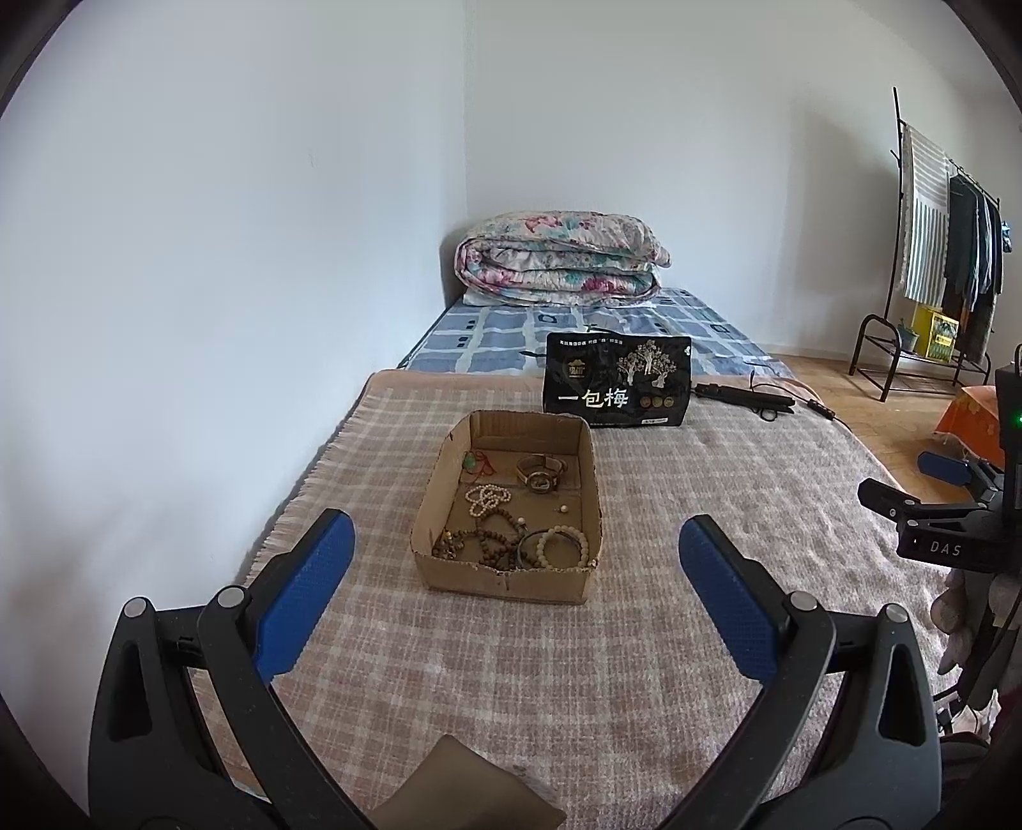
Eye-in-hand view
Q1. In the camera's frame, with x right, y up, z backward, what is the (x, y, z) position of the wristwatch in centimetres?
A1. (3.2, -8.9, -50.9)

